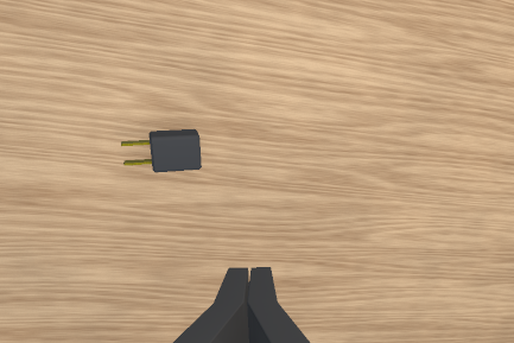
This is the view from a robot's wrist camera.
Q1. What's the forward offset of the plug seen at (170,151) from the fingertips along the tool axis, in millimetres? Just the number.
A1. 180

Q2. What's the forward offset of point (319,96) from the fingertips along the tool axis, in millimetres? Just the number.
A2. 223

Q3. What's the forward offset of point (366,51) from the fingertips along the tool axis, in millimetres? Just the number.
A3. 231

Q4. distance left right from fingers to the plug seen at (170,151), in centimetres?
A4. 6.1 to the left

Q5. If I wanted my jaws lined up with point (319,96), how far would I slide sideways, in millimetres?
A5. 36 to the right

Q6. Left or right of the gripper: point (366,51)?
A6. right

